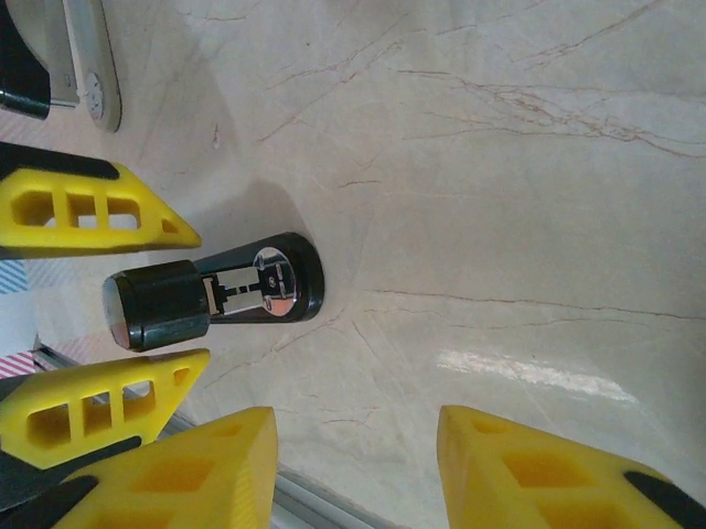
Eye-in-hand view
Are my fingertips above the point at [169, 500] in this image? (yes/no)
Yes.
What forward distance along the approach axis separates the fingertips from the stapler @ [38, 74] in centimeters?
20 centimetres.
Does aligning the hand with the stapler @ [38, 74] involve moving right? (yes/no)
No.
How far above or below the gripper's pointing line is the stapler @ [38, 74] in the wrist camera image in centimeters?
6 centimetres up.
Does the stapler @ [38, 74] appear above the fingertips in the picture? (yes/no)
Yes.
